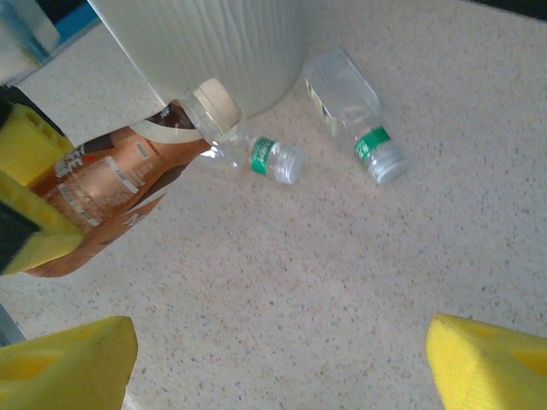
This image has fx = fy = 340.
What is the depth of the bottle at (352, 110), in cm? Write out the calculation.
Real size ~ 16.3 cm
Endpoints: (319, 56), (393, 178)
Size in pixels = sqrt((393 - 319)**2 + (178 - 56)**2) = 143 px
Distance from the camera = focal length * real size / size in pixels = 340 * 16.3 / 143 = 38.8 cm
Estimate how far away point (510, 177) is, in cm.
35.3
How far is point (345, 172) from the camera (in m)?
0.383
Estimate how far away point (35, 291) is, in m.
0.369
